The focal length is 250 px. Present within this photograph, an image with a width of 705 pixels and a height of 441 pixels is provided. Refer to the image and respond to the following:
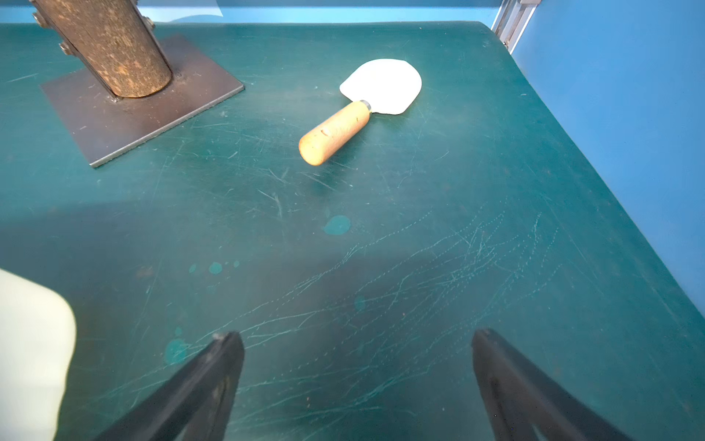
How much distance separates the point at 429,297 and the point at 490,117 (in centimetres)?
21.7

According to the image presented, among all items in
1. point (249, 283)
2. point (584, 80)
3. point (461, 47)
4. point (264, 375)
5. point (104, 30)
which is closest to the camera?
point (264, 375)

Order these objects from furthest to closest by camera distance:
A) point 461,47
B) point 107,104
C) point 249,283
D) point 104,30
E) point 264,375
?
point 461,47
point 107,104
point 104,30
point 249,283
point 264,375

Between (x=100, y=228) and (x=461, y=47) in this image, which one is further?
(x=461, y=47)

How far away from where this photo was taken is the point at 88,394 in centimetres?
12.6

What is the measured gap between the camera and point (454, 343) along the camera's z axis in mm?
153

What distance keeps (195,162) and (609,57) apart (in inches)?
17.59

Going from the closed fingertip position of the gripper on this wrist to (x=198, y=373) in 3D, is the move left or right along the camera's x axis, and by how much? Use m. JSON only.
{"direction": "left", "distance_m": 0.045}

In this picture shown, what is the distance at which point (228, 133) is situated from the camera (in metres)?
0.24

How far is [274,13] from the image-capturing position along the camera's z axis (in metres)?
0.37

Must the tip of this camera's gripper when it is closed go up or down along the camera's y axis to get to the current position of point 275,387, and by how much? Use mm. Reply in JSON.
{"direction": "down", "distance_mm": 37}

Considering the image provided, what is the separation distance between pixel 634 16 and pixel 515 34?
0.551 feet

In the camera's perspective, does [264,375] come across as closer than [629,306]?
Yes

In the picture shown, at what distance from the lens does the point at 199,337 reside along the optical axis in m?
0.14

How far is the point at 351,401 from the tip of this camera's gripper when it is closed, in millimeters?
59

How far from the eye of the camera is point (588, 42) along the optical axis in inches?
11.71

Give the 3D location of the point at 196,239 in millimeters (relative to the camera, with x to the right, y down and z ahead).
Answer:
(-112, 17, 179)

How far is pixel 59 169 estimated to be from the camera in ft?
0.67

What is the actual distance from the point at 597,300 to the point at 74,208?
0.39 m

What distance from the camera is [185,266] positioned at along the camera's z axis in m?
0.17

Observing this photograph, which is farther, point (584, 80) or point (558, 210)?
point (584, 80)

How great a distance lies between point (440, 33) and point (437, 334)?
41.0 cm

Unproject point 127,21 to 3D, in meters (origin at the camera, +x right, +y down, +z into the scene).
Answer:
(-0.185, -0.150, 0.204)

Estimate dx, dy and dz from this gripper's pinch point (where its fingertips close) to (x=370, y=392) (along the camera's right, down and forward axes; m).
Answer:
(0.010, 0.041, 0.042)

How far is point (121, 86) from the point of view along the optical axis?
0.24 m

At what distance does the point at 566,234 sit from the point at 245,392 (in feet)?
0.84

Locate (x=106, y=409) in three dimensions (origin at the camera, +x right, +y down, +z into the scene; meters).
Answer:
(-0.123, 0.091, 0.124)
